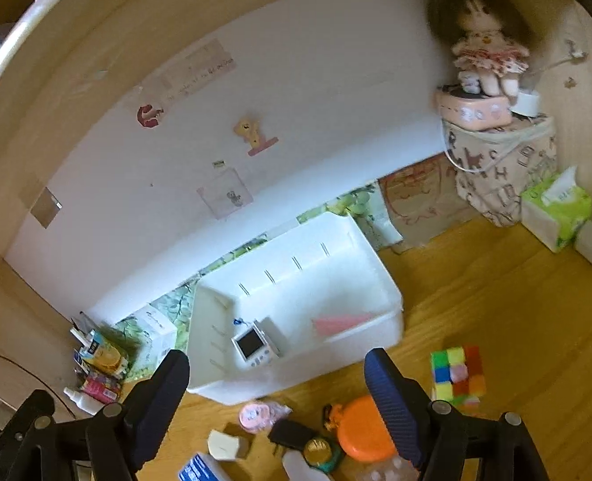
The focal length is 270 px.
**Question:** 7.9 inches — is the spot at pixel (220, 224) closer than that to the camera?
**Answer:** no

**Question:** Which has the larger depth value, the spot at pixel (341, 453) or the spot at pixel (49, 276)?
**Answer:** the spot at pixel (49, 276)

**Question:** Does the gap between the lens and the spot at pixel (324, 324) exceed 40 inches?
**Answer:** no

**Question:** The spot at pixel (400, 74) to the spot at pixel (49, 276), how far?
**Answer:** around 31.5 inches

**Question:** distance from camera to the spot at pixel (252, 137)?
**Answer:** around 14.7 inches

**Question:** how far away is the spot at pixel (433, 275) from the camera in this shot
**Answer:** around 14.1 inches

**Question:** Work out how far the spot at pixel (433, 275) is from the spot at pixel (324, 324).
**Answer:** around 7.0 inches

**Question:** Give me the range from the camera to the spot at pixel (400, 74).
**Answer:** around 13.2 inches

